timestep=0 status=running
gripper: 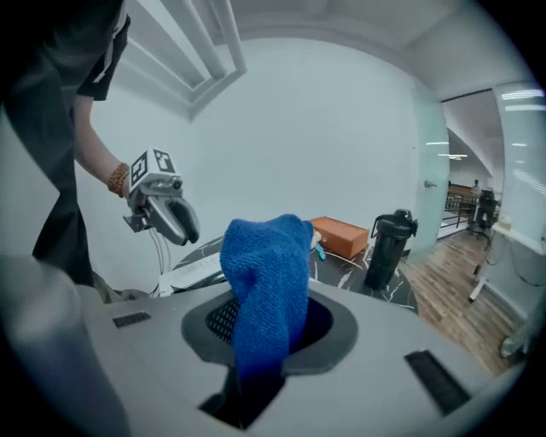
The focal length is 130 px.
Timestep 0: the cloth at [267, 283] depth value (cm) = 6.3
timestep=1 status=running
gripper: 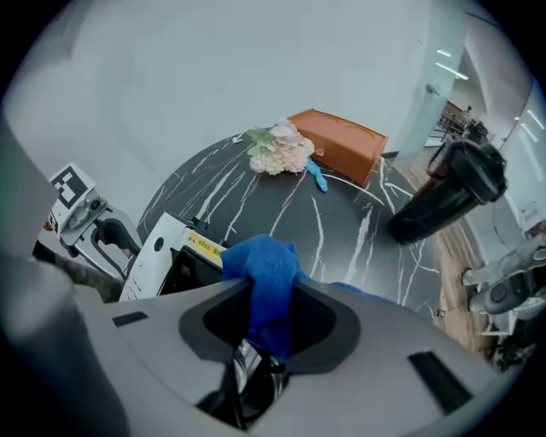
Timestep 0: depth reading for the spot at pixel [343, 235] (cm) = 44.7
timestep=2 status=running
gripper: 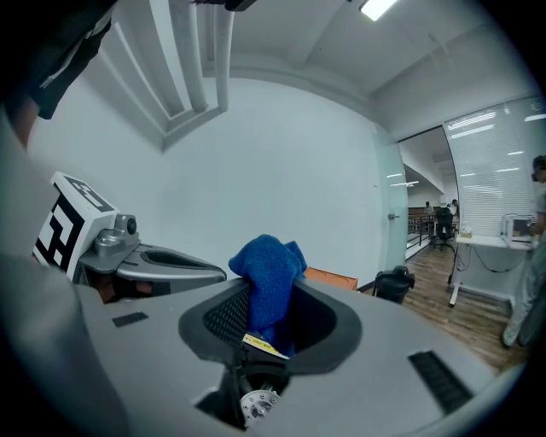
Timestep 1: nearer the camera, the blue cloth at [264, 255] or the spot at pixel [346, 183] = blue cloth at [264, 255]
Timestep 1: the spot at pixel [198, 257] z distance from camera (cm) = 13.6
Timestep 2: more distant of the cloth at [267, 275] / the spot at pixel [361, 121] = spot at pixel [361, 121]
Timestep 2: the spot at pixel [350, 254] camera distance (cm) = 125.4
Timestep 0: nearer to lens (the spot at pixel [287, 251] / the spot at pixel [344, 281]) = spot at pixel [287, 251]
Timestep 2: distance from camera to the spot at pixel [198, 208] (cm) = 86.1
